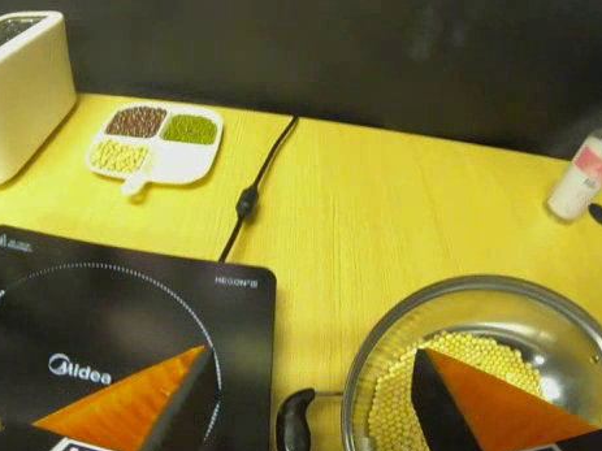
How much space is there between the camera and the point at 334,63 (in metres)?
0.49

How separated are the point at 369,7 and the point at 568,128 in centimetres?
38.3

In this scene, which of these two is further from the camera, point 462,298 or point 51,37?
point 51,37

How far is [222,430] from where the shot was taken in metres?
0.23

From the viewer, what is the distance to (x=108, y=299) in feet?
0.94

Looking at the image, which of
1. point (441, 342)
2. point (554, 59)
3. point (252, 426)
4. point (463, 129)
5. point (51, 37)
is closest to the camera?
point (252, 426)

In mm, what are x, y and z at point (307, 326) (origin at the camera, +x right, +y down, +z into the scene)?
(5, 99, 346)

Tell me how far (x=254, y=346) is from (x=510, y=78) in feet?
1.61

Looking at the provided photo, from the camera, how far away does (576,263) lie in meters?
0.45

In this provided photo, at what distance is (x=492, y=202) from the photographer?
50.0cm

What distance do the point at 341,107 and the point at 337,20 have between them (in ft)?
0.47

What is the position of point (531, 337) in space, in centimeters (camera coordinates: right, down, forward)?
(20.1, 11.9, 31.8)

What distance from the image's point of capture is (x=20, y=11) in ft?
1.35

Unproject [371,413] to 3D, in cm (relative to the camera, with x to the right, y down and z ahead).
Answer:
(4.7, 15.1, 26.0)

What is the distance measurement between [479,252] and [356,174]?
0.594 feet

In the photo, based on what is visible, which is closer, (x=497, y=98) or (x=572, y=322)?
(x=572, y=322)

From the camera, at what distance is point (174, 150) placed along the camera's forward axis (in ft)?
1.52

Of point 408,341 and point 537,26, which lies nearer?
point 408,341

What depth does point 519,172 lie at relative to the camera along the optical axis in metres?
0.56

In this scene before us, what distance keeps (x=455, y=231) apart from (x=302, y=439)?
31.8cm

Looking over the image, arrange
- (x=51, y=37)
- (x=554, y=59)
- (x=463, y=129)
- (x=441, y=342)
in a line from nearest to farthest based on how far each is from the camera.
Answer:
(x=441, y=342)
(x=51, y=37)
(x=554, y=59)
(x=463, y=129)

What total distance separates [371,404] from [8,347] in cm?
25.8

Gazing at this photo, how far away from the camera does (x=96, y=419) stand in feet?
0.32
